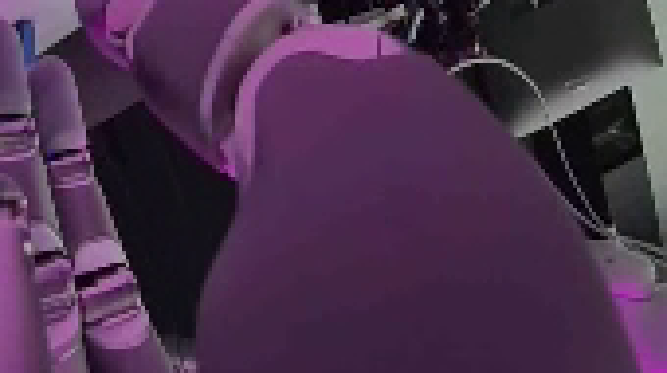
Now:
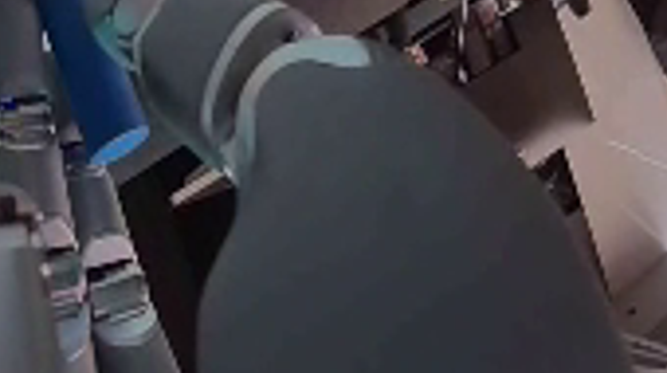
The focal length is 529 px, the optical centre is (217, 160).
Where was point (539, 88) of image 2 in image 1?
[610, 23]
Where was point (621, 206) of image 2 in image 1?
out of view
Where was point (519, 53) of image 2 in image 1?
out of view
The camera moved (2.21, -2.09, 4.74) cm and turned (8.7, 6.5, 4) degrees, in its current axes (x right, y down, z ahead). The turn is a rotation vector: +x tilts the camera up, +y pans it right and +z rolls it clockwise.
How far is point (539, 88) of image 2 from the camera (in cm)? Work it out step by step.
Match in image 1: (610, 23)
Lens distortion: too large to triangulate
Depth ≈ 132.2 cm
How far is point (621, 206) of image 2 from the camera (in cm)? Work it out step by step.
Match in image 1: out of view, so can't triangulate
Depth ≈ 262.0 cm
